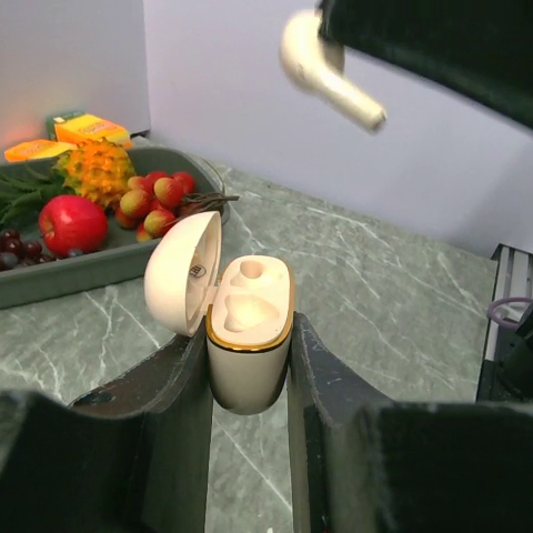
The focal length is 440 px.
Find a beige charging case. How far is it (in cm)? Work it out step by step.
Position in the image: (248, 310)
Edges: (172, 228), (283, 375)
Span in the image = √((283 − 172)² + (375 − 228)²) = 184 px
True span ≈ 5.0 cm
Depth = focal length × true span ÷ span in the image = 440 × 5.0 ÷ 184 = 12.0 cm
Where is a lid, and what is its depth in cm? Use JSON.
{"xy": [181, 269], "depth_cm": 10.5}
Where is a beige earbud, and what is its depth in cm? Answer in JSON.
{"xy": [312, 61], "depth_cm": 9.2}
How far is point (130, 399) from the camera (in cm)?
7.5
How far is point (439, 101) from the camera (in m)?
0.630
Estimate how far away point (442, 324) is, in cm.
54.8
